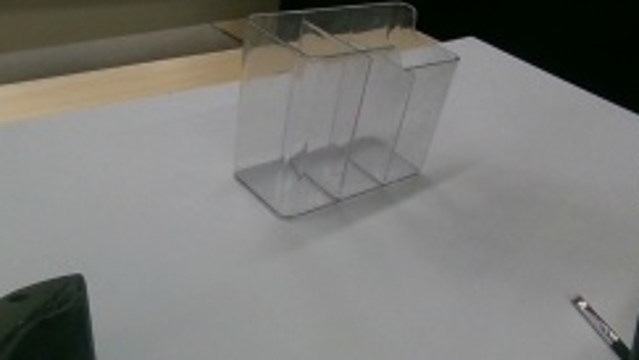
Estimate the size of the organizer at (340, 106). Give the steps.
Real span ~ 11.6 cm
Edge pixels: (347, 6), (347, 198)
Span in the image = 198 - 6 = 192 px
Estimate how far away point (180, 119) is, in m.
0.409
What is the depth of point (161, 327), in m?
0.262
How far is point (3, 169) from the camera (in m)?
0.332
